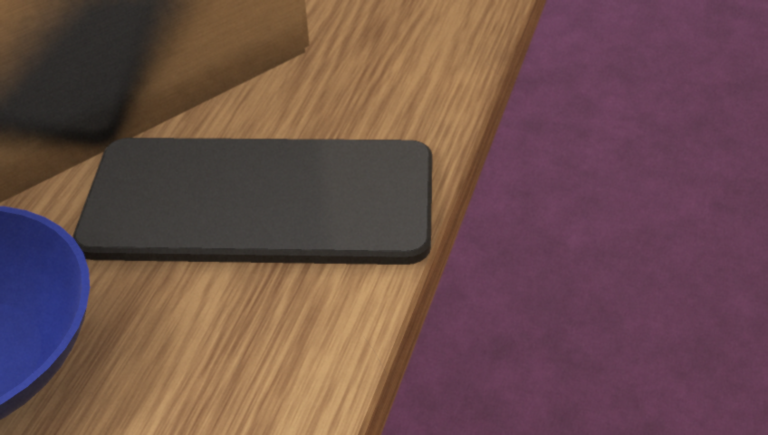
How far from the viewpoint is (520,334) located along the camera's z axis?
1.39 metres

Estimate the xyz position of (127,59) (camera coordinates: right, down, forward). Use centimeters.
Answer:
(-12.2, -7.5, 46.8)

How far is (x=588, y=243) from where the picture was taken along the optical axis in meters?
1.51

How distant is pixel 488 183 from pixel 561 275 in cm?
22.3

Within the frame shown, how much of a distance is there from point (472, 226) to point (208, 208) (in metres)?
1.12

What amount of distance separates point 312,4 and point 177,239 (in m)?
0.20

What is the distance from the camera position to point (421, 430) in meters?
1.28

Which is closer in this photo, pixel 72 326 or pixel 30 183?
pixel 72 326

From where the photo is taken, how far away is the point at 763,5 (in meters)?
1.95

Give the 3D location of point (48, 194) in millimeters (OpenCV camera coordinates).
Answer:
(-159, -11, 469)

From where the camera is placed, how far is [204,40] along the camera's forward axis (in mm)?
493

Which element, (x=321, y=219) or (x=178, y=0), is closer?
(x=321, y=219)

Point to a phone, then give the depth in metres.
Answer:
(260, 201), 0.449 metres

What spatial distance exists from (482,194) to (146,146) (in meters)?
1.15

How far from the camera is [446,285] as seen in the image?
1456mm

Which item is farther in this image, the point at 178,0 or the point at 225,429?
the point at 178,0

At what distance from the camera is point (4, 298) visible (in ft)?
1.36

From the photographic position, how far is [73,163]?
0.48m
